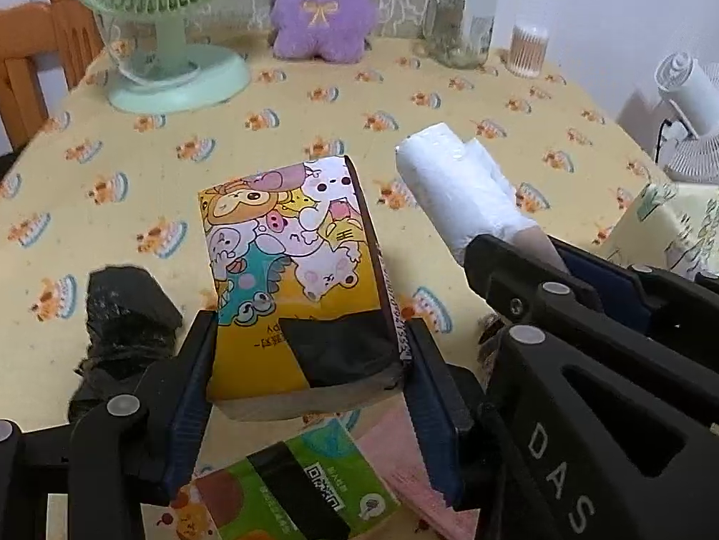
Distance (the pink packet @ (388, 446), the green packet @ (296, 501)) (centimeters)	6.0
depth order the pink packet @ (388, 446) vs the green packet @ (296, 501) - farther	pink packet
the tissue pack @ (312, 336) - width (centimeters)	4.3
